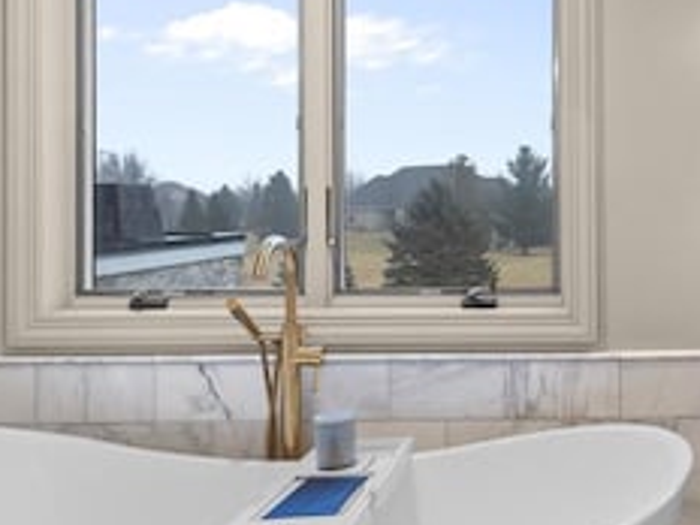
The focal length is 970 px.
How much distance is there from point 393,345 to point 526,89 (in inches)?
31.4

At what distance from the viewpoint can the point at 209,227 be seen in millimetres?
2852

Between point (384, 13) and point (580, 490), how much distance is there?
1.40m

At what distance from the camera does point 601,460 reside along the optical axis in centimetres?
204

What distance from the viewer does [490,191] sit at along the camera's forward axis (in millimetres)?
2695

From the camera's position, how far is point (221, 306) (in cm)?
270

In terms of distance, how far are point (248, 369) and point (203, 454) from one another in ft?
0.83

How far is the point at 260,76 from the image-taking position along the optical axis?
9.09 feet

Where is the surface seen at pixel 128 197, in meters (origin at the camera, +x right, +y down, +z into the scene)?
(-0.59, -0.19, 2.90)

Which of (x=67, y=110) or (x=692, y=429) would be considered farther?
(x=67, y=110)

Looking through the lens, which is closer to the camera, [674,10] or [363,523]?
[363,523]

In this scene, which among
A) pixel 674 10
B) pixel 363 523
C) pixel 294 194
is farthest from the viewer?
pixel 294 194

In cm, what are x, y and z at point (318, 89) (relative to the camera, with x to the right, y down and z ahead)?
(-7, -47, 265)

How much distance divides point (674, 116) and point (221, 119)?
1246 millimetres

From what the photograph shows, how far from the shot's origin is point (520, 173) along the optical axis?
8.77 feet

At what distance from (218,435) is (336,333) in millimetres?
394

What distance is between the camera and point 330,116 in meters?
2.68

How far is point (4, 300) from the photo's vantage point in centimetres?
271

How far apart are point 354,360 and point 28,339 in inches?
32.2

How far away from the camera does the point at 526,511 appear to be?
7.07 feet

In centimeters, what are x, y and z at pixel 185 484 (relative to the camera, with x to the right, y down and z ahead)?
(-35, 50, 235)

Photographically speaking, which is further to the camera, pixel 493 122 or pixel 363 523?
pixel 493 122

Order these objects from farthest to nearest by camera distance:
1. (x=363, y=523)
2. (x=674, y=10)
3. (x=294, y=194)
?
(x=294, y=194) → (x=674, y=10) → (x=363, y=523)
